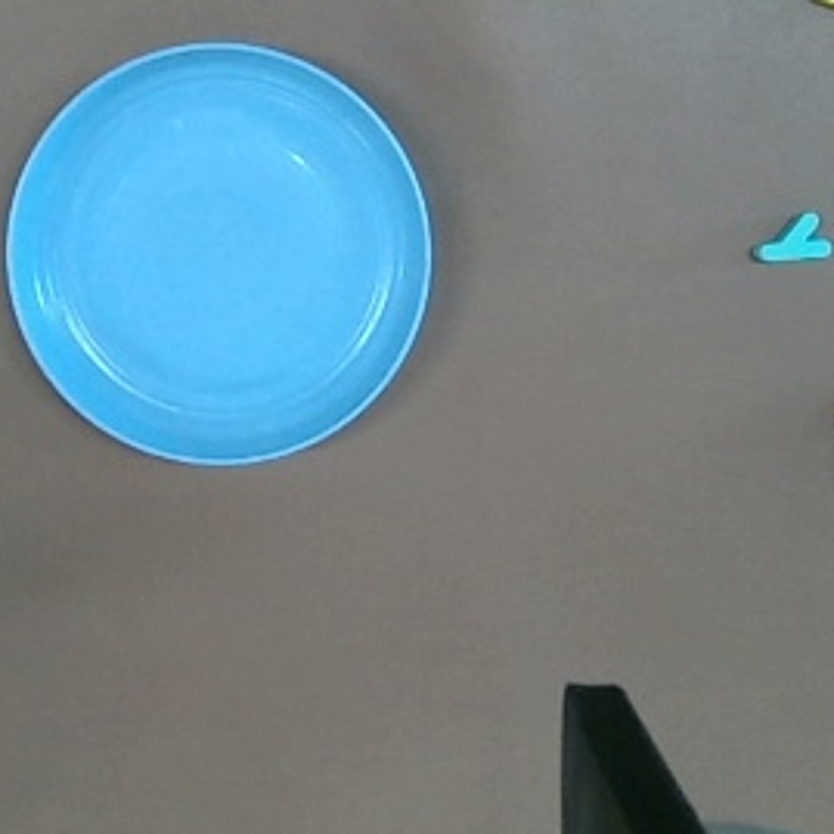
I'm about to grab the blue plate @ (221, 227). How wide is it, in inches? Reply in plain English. 7.8 inches wide.
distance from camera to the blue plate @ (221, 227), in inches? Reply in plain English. Estimated at 22.7 inches.
